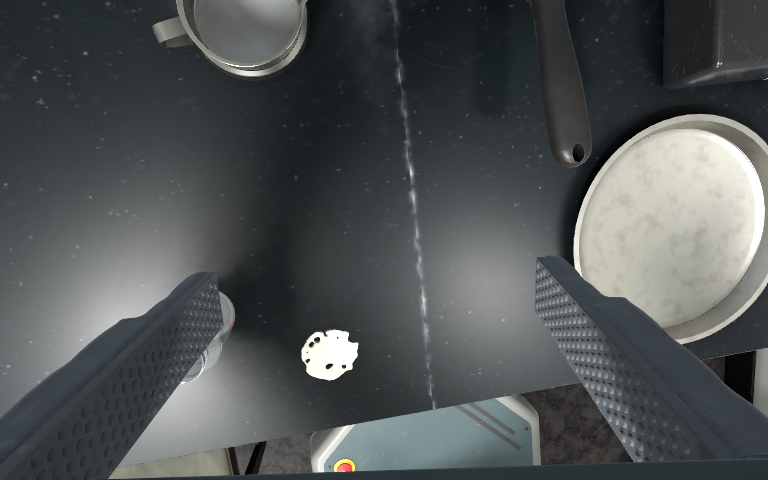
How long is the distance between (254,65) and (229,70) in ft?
0.16

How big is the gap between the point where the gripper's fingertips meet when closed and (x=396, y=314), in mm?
284

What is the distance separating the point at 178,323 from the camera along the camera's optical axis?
0.556 ft

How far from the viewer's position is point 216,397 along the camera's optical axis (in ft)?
1.57

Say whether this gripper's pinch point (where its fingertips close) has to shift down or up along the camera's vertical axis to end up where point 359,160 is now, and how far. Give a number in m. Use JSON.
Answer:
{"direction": "up", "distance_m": 0.092}

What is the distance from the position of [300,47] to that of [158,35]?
0.10 meters

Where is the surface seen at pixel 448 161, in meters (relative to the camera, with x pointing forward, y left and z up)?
(0.462, -0.059, 0.072)

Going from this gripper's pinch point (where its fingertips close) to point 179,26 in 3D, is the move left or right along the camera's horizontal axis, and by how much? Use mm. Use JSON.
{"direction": "left", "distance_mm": 137}

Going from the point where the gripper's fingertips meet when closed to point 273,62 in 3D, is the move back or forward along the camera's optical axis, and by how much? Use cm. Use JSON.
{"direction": "forward", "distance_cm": 17.1}

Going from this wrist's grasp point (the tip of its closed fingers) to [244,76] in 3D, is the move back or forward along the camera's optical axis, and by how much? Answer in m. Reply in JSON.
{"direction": "forward", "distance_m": 0.187}

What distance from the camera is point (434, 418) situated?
1157 millimetres

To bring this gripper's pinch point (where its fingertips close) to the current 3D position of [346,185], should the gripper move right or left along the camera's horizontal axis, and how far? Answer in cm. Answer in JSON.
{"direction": "left", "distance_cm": 3.0}

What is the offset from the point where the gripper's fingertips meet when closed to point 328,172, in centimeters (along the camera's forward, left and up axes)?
(24.1, 4.6, 8.1)

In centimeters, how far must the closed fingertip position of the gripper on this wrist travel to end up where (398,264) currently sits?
26.9

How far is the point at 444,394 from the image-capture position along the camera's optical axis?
513 mm

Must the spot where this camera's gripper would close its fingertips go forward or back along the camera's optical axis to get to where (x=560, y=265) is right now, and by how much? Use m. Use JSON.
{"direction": "back", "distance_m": 0.020}

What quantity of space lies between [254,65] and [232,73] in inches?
1.98

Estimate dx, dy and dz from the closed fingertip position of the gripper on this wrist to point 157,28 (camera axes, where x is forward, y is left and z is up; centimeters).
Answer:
(13.7, 15.1, 16.5)

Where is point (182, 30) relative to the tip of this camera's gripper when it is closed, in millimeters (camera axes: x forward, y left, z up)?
(139, 135, 165)

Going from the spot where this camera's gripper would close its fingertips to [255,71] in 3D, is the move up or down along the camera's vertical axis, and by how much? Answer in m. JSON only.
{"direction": "up", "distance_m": 0.152}
